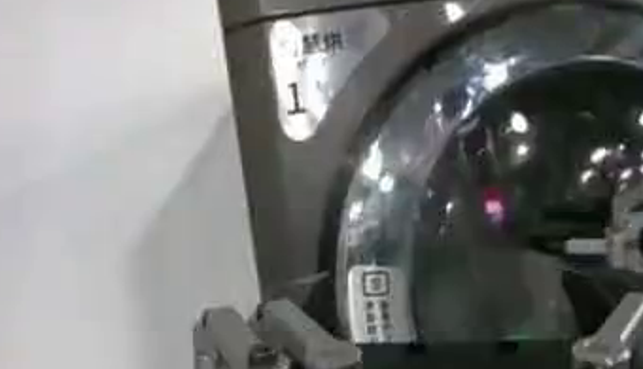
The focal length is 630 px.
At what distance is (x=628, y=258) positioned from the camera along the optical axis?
408 mm

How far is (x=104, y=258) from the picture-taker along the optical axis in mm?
1306

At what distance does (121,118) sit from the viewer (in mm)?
1323

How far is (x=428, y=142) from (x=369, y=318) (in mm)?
172

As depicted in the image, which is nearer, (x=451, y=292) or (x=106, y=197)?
(x=451, y=292)

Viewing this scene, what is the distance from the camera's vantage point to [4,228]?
1301 mm

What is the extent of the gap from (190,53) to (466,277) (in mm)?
909

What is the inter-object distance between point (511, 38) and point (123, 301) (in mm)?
974

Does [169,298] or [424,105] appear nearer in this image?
[424,105]

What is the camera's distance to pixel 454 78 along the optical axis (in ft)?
1.99

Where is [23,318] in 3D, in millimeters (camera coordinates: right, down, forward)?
(-549, 248, 1293)

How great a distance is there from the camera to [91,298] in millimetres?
1301

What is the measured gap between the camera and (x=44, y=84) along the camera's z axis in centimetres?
131.8

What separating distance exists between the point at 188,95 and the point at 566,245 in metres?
1.04

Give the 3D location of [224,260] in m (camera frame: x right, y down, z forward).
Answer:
(-0.188, 0.150, 1.322)

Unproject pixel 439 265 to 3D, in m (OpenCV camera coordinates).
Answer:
(0.119, 0.080, 0.615)

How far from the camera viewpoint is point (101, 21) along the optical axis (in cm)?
133.3

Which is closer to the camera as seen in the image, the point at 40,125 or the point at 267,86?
the point at 267,86

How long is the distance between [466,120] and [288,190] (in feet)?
0.61

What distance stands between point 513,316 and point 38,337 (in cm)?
99.4

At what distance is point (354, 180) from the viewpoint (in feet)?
1.98
